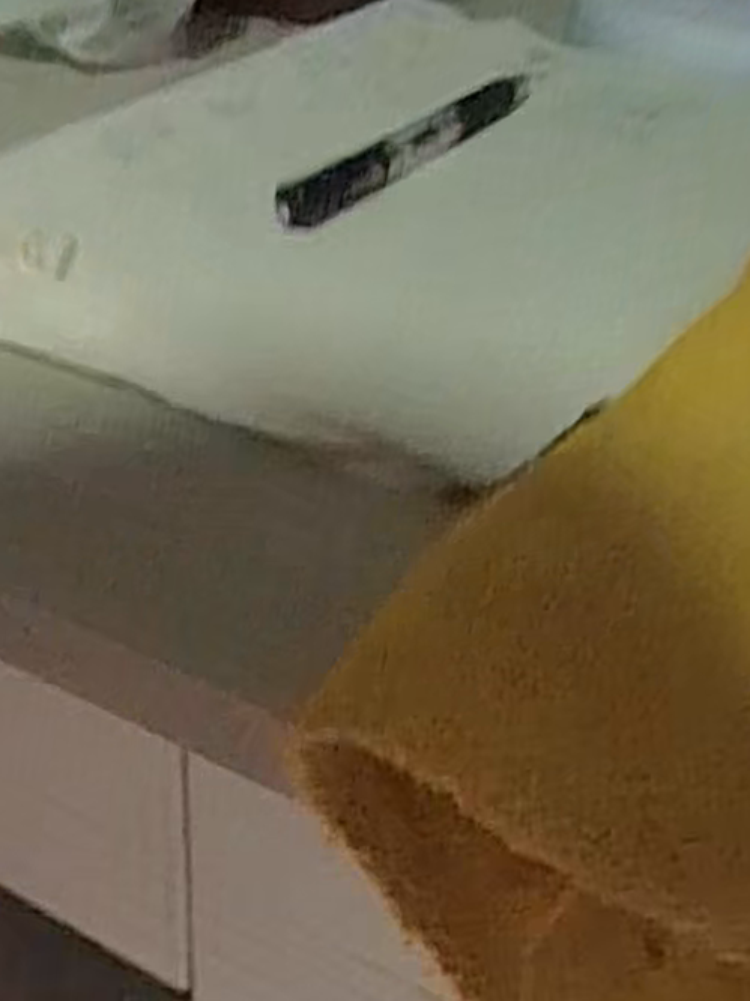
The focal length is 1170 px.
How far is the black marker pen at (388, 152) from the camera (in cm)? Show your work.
Edge pixels: (275, 217), (529, 93)
Real size across the view ≈ 8.7 cm
Size in the image = √((529 - 275)² + (217 - 93)²) = 283 px
Distance from the camera = focal length · real size / size in the image = 1170 · 8.7 / 283 = 36.0 cm
